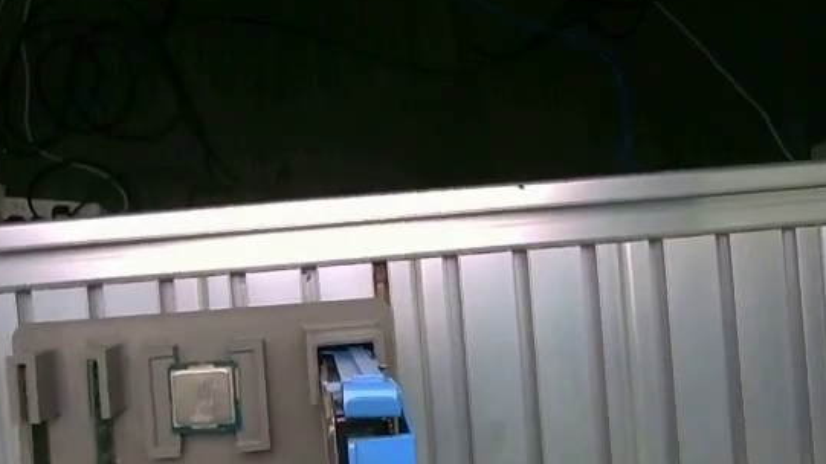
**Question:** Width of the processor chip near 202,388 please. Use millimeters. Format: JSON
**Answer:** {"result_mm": 34}

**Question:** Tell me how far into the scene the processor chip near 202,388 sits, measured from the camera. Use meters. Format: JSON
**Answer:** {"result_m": 0.316}

